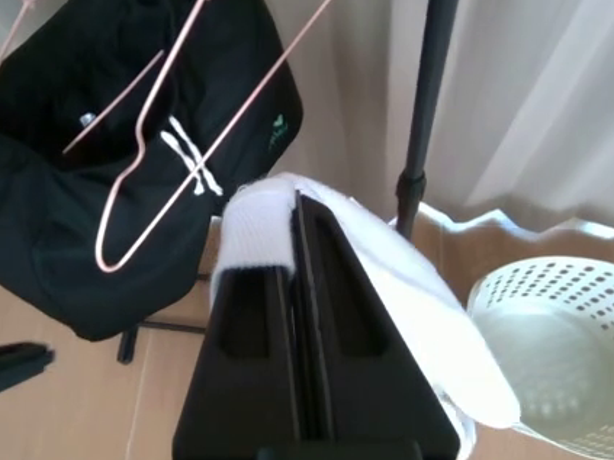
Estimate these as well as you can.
Seen from the camera, point 189,248 lies at a depth of 697 mm.
The camera is separated from point 132,196 by 548 mm.
Point 63,163 lies at roughly 467 mm from the camera.
The image puts point 547,380 at a depth of 1227 mm.
